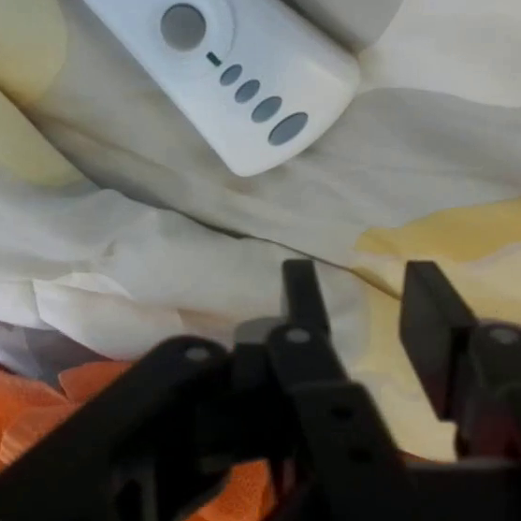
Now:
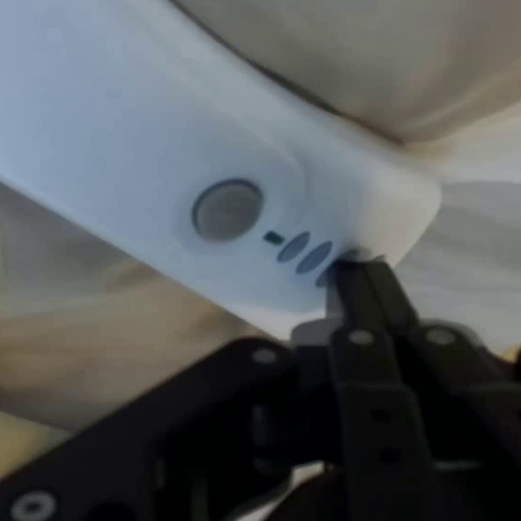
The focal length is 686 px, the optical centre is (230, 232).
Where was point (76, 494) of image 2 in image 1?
on the gripper
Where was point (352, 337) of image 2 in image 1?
on the gripper
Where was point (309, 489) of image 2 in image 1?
on the gripper
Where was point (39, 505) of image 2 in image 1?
on the gripper
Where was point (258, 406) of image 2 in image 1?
on the gripper
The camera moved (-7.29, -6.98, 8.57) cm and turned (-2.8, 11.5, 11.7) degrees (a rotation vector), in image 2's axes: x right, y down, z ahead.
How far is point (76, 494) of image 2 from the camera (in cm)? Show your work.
Same point in image 1: it moves with the camera, so can't triangulate
Depth by eye ~ 8.7 cm
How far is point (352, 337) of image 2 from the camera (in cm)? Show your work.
Same point in image 1: it moves with the camera, so can't triangulate
Depth by eye ~ 12.7 cm
